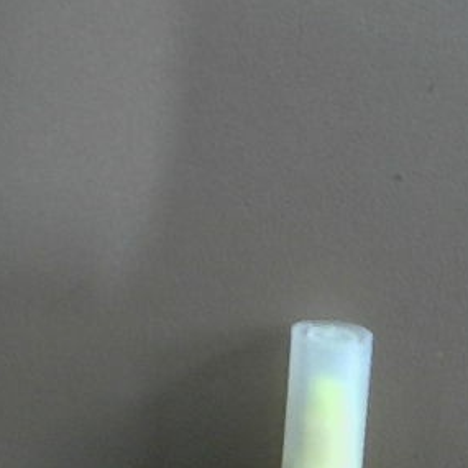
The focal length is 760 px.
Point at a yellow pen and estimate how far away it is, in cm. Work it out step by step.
Position in the image: (329, 380)
Edges: (284, 427), (363, 432)
Apparent size = sqrt((363 - 284)^2 + (432 - 427)^2) = 79 px
Physical size: about 1.5 cm
Distance from the camera = focal length * physical size / apparent size = 760 * 1.5 / 79 = 14.4 cm
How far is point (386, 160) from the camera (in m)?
0.153
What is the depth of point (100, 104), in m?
0.151
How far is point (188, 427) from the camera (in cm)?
15.5
